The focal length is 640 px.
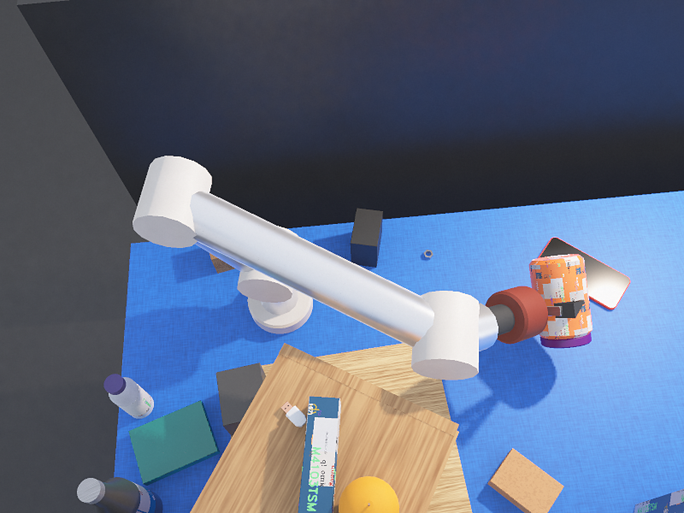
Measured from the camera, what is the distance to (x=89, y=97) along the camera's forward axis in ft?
3.484

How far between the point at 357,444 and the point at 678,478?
0.562 meters

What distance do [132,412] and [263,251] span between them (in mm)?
411

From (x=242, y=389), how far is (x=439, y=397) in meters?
0.335

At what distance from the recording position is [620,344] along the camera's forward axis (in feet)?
3.701

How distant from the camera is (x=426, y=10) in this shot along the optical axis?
37.95 inches

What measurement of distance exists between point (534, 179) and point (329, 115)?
0.516 meters

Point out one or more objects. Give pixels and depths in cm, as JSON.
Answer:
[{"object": "box", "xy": [525, 484], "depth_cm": 99.8}, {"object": "bottle", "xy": [119, 496], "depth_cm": 87.7}]

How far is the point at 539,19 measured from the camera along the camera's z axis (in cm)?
99.9

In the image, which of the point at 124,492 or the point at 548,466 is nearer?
the point at 124,492

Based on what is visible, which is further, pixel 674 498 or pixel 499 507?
pixel 499 507

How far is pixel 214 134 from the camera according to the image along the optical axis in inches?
46.19

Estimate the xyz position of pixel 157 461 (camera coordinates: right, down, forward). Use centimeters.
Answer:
(-29.9, 33.3, 104.3)

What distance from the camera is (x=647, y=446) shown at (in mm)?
1046

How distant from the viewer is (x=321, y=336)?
1.154m

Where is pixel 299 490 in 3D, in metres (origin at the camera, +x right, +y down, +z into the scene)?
(-0.053, 0.293, 0.804)

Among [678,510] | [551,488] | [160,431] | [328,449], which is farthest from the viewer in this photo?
[160,431]

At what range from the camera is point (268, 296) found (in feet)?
3.387
